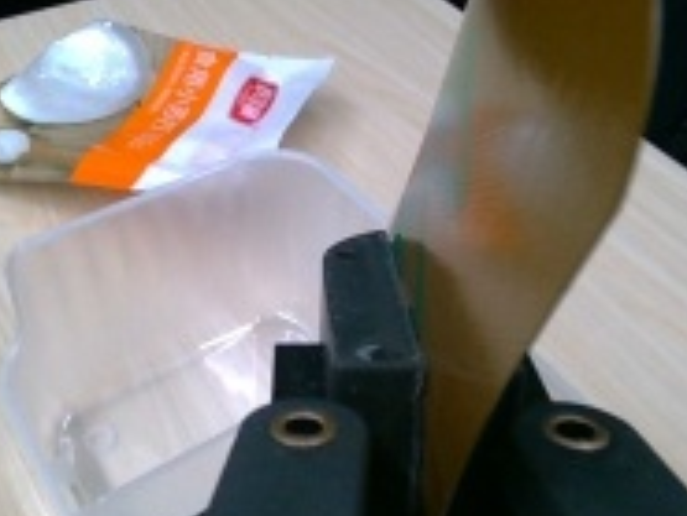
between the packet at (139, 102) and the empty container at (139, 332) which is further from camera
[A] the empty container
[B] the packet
B
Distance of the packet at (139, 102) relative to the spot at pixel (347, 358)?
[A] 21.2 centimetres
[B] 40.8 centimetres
B
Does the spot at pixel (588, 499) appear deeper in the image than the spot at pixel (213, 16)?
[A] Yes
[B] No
B
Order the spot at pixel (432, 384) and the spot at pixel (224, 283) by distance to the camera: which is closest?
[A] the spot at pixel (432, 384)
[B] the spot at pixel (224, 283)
A
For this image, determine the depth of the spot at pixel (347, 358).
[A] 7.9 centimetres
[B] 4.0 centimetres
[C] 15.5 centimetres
A
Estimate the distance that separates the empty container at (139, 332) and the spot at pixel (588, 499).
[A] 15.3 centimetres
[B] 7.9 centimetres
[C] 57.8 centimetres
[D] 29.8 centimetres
D
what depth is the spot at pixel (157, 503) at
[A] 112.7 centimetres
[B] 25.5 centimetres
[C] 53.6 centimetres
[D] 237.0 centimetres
B
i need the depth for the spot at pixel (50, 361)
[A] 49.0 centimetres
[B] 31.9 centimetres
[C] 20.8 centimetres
B
